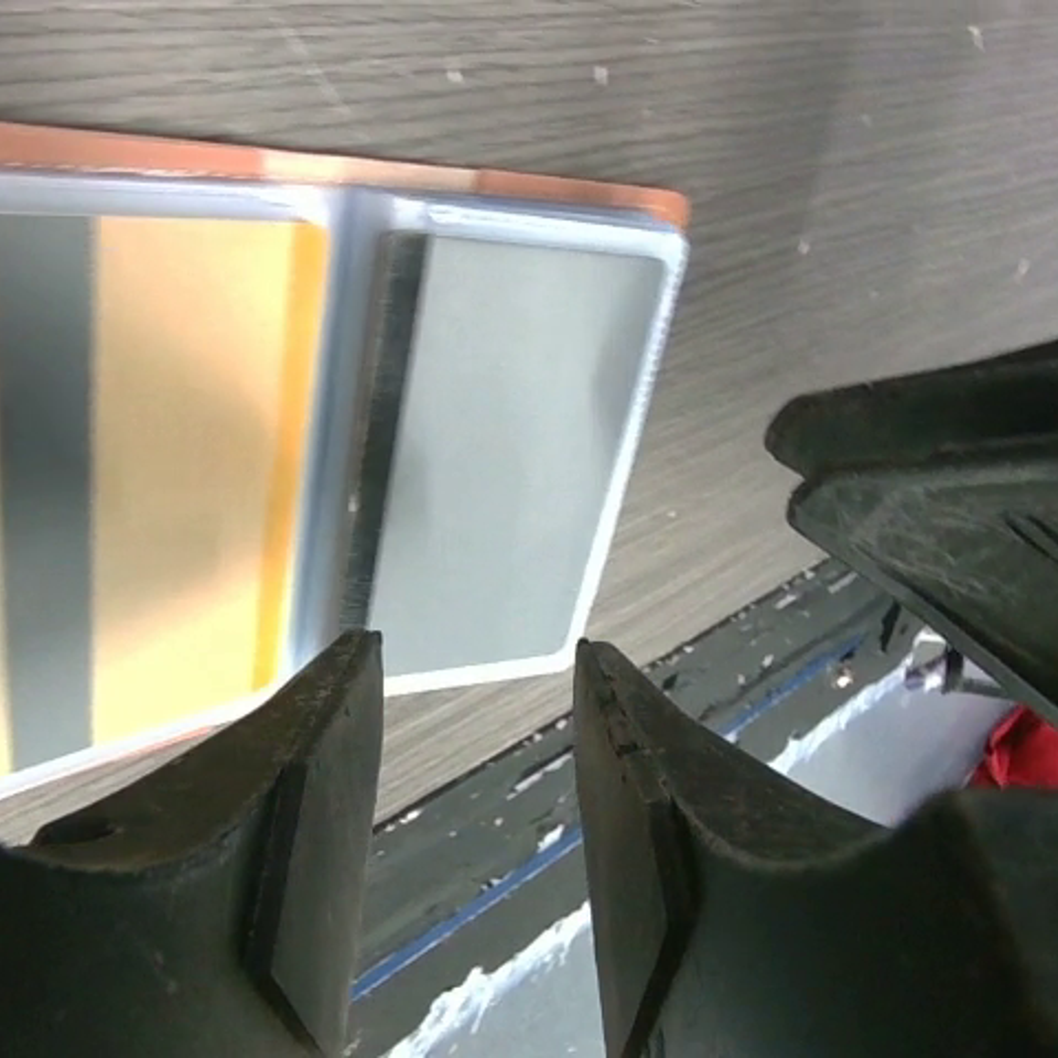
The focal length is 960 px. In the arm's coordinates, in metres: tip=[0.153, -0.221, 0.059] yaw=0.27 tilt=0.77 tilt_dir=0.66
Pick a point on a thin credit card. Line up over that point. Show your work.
Thin credit card: pixel (122, 325)
Spot straight below the gripper: (343, 551)
Error right in the image ~ -0.030 m
Error up in the image ~ 0.050 m
Image right, in the arm's axes = (cos(yaw), sin(yaw)) = (cos(0.27), sin(0.27)) = (0.964, 0.267)
Image up, in the arm's axes = (-sin(yaw), cos(yaw)) = (-0.267, 0.964)
Move = error right * image right + error up * image up = -0.030 * (0.964, 0.267) + 0.050 * (-0.267, 0.964) = (-0.042, 0.040) m
Target = tip + move = (0.153, -0.221) + (-0.042, 0.040) = (0.111, -0.181) m
Length of the move = sqrt((-0.042)**2 + 0.040**2) = 0.058 m
Lined up before the move (within 0.02 m)? 0.058 >= 0.02, so no
